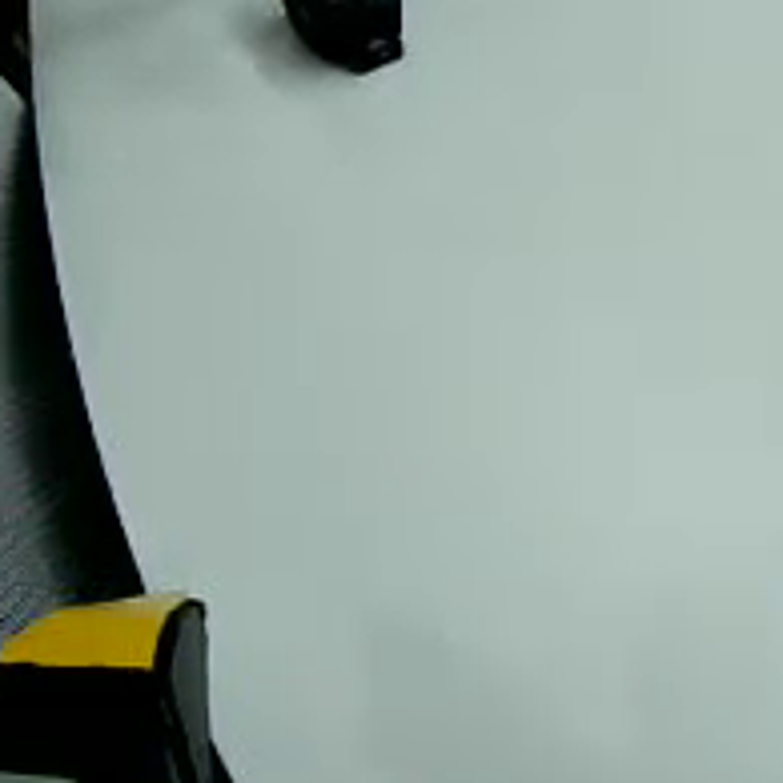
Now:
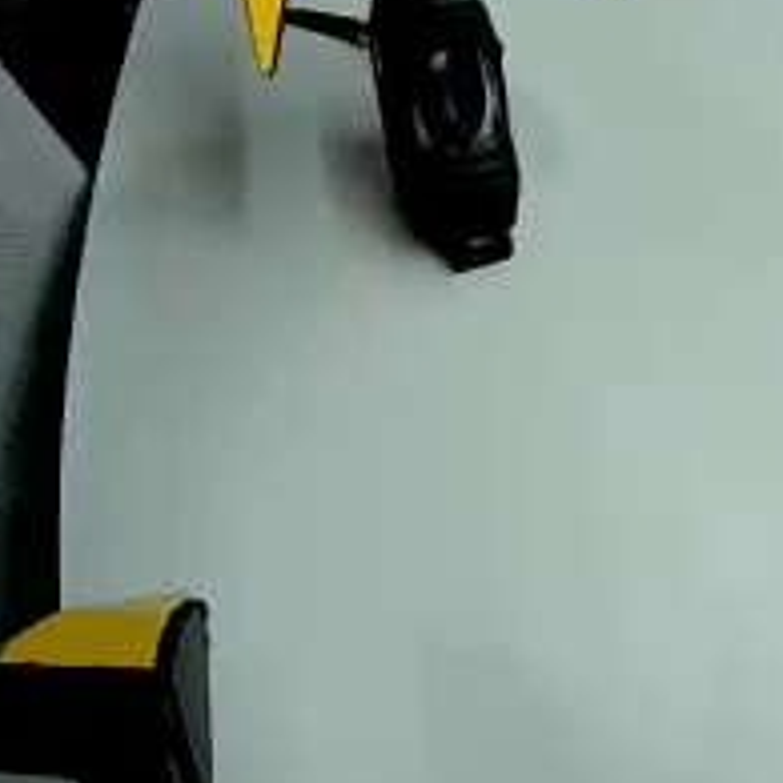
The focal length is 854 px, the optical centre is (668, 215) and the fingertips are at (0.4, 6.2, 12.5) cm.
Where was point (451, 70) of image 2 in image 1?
out of view
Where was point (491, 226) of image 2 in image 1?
[385, 32]
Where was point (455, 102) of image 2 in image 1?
out of view
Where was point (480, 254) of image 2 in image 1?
[378, 55]
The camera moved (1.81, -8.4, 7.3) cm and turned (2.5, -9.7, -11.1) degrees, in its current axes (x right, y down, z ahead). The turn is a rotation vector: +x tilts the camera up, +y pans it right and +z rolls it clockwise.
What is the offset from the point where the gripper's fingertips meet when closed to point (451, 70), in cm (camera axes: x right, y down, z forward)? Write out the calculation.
Match in image 1: out of view, so can't triangulate
Estimated depth: about 29.6 cm
Right of the camera: about -7.8 cm
Down from the camera: about -5.2 cm
From the fingertips = (right, down, depth) - fingertips = (-7.8, -5.2, 29.6) - (0.4, 6.2, 12.5) = (-8.2, -11.4, 17.1) cm
If I closed now, would that point be between the fingertips? no
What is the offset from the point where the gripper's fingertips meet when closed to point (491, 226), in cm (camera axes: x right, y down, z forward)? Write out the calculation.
Match in image 1: (385, 32)
Lens distortion: too large to triangulate
Estimated depth: about 30.8 cm
Right of the camera = (x - centre x) * depth / focal length = (491 - 668) * 30.8 / 854 = -6.4 cm
Down from the camera = (y - centre y) * depth / focal length = (226 - 215) * 30.8 / 854 = 0.4 cm
From the fingertips = (right, down, depth) - fingertips = (-6.4, 0.4, 30.8) - (0.4, 6.2, 12.5) = (-6.8, -5.8, 18.3) cm
If I closed now, would that point be between the fingertips? no
